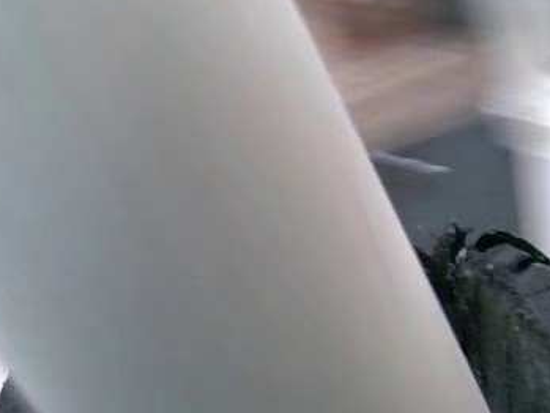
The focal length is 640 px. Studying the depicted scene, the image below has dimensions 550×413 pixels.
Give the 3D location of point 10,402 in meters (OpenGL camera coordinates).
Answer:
(-0.028, -0.021, -0.064)

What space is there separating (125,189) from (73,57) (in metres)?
0.011

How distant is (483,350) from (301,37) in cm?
4.4

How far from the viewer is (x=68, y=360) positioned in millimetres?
54

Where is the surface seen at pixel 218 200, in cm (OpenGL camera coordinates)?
(-0.5, 0.0, -5.0)

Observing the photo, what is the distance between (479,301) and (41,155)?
5.1cm

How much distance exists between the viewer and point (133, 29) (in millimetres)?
48

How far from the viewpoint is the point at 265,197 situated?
0.051 metres

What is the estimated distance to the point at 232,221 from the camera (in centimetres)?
5.0

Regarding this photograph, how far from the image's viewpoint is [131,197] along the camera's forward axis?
50 mm

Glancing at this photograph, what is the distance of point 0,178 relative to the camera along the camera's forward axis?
0.165 feet

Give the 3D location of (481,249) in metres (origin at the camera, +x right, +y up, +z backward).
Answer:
(0.027, -0.006, -0.086)

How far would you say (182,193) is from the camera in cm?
5.0

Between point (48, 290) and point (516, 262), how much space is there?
0.055 m

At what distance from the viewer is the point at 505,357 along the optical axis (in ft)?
0.234

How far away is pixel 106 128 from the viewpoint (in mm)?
49
